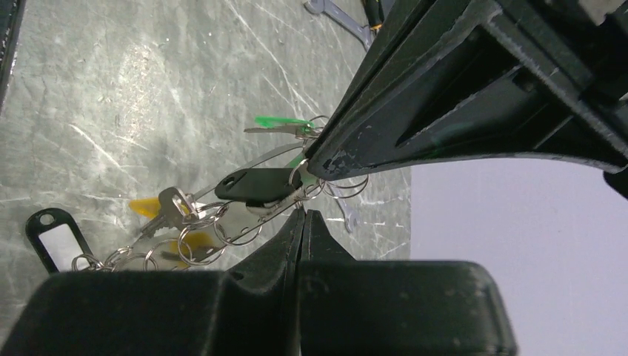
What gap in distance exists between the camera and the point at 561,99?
0.322 feet

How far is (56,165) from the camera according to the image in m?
0.18

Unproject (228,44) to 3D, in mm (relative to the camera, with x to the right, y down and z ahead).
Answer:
(-85, -123, 298)

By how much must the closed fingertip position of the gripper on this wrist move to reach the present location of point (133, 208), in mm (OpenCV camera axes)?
(-119, 2, 65)

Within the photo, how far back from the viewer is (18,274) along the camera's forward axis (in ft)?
0.56

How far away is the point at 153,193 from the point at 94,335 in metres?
0.23

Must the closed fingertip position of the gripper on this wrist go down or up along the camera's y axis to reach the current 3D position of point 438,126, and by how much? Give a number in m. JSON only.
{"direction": "up", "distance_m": 0.037}

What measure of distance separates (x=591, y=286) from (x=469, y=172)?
288 mm

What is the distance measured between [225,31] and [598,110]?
28.5 cm

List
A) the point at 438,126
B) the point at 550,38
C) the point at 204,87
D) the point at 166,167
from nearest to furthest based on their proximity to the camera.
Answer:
the point at 550,38 → the point at 438,126 → the point at 166,167 → the point at 204,87

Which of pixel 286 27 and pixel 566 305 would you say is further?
pixel 566 305

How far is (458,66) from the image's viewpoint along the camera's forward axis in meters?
0.10

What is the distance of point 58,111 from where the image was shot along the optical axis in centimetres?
18.6

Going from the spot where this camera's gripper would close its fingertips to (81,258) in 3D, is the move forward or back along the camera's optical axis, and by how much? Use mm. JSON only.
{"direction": "forward", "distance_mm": 43}

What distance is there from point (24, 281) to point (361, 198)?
1.379 ft

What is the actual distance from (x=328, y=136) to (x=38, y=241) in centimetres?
17.5

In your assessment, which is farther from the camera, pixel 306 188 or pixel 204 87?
pixel 204 87

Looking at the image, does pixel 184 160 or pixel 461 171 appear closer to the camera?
pixel 184 160

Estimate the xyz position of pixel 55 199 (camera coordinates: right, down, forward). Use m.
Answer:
(-0.153, 0.013, 0.184)

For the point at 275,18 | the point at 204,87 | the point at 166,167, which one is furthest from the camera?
the point at 275,18

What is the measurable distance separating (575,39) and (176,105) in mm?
246

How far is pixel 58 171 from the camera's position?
0.608 ft

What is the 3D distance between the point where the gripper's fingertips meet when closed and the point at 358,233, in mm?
377

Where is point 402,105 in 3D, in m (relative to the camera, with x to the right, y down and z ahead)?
(0.029, -0.025, 0.113)

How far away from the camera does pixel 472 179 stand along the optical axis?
694 millimetres

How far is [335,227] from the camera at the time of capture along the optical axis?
0.45m

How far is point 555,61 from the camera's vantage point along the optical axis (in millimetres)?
90
